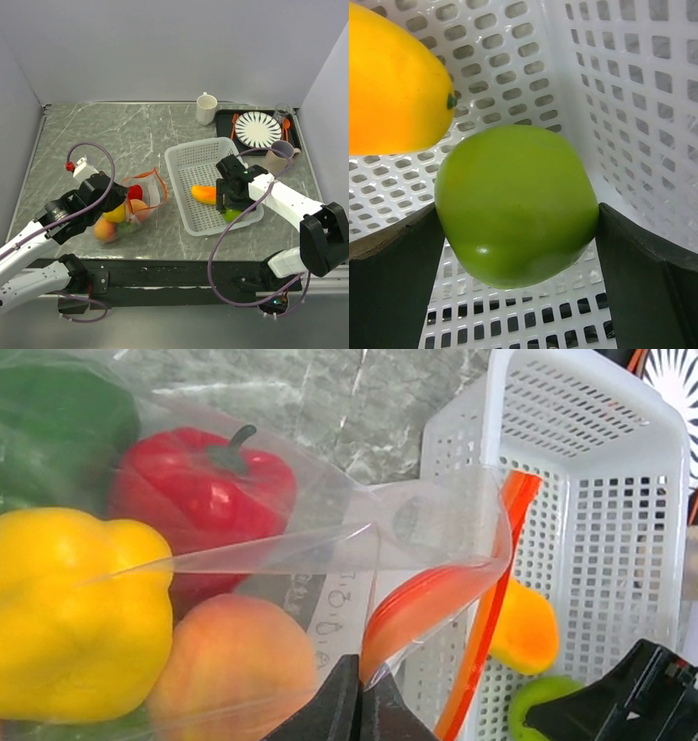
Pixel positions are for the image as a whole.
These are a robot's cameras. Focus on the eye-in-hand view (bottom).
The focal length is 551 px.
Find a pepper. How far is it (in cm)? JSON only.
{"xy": [47, 617], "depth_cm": 17.7}
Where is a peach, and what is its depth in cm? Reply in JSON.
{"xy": [229, 673], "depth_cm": 22.3}
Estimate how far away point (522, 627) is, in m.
0.419
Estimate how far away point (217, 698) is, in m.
0.222
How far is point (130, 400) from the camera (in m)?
0.272
